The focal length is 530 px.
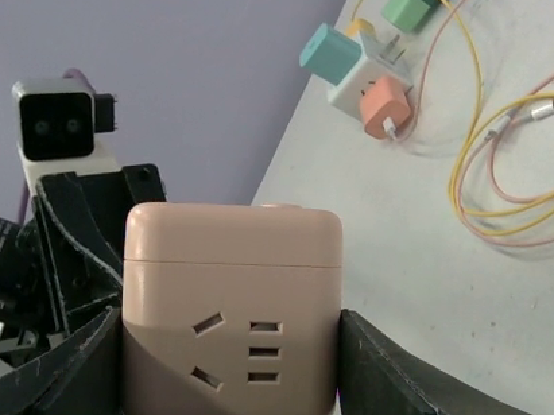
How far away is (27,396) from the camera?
8.2 cm

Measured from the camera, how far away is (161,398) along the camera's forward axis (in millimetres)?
122

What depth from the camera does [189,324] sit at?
0.12 m

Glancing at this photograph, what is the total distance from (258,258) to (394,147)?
41.1 centimetres

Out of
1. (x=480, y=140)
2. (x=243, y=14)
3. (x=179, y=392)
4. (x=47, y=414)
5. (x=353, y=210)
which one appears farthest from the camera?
(x=243, y=14)

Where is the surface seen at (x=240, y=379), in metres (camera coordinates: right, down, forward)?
(-0.009, 0.042, 0.125)

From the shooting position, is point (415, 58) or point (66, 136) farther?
point (415, 58)

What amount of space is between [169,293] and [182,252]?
0.01 m

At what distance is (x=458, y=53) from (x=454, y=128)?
81 mm

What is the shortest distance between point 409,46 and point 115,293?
43.5 centimetres

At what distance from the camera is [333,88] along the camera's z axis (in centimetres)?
54.0

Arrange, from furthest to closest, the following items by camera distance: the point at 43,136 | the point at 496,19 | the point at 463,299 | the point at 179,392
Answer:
the point at 496,19 → the point at 463,299 → the point at 43,136 → the point at 179,392

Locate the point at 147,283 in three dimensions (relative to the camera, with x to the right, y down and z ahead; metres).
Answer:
(-0.031, 0.018, 0.124)

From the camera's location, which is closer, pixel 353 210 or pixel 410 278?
pixel 410 278

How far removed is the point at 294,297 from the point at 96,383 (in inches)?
1.98

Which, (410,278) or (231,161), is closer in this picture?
(410,278)

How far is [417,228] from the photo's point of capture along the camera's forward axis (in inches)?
17.33

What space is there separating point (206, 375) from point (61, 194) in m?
0.19

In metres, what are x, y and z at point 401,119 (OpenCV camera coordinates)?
(0.112, -0.079, 0.503)

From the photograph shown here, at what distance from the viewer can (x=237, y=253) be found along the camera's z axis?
0.417ft

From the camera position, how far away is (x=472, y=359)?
1.117ft

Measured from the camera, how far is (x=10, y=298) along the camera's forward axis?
31.3cm

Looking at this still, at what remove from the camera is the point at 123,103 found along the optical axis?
0.73 metres
